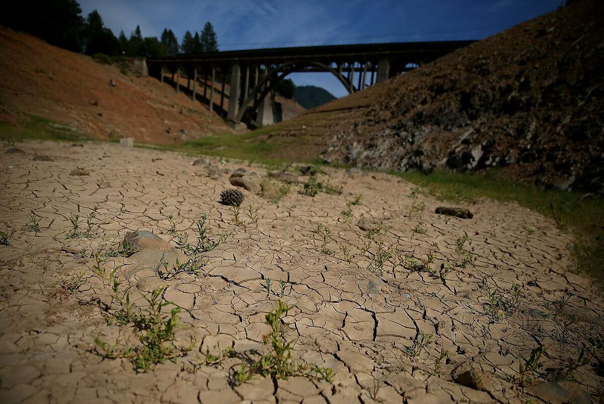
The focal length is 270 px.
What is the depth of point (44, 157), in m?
4.777
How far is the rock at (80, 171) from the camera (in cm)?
421.9
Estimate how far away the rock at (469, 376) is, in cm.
158.0
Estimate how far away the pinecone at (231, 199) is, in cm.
416.8
